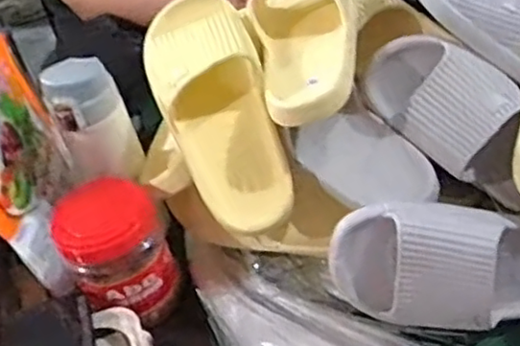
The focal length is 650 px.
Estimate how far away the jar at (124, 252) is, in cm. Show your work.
Opposite edges: (84, 183), (156, 324)
Real size: about 14.9 cm
Apparent size = sqrt((156 - 84)^2 + (324 - 183)^2) = 158 px
Distance from the camera = focal length * real size / apparent size = 650 * 14.9 / 158 = 61.3 cm
